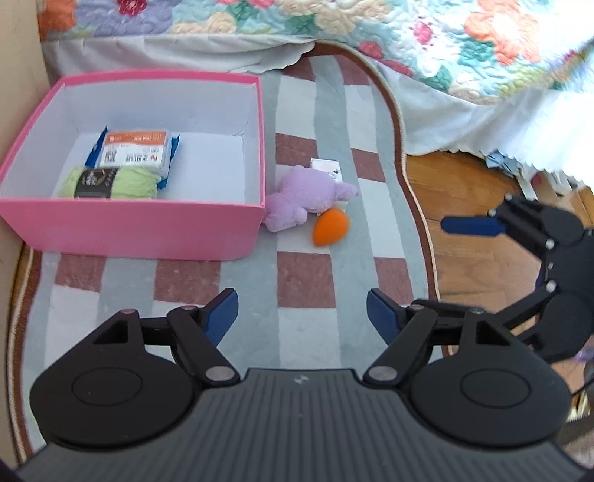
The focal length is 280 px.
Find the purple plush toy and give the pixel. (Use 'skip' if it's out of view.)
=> column 300, row 198
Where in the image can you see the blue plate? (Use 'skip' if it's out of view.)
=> skip
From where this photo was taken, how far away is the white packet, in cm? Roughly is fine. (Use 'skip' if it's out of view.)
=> That's 27 centimetres.
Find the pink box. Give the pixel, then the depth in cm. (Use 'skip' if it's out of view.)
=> column 129, row 227, 21 centimetres
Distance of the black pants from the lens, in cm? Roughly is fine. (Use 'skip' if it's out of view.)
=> skip
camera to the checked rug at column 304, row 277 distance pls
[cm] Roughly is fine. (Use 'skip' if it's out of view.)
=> Somewhere near 32 centimetres.
